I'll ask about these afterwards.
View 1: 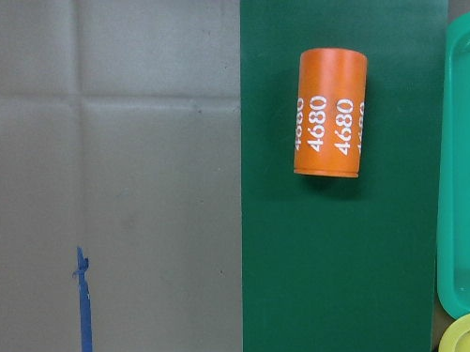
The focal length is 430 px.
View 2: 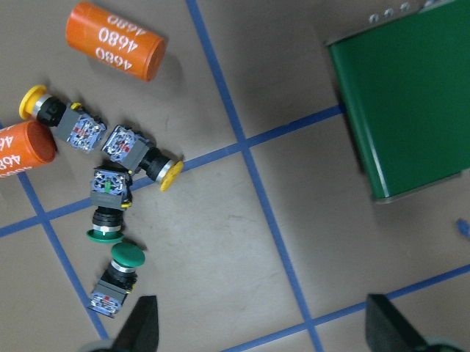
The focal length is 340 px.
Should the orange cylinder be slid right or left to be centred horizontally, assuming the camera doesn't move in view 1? left
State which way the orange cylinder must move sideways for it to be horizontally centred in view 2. right
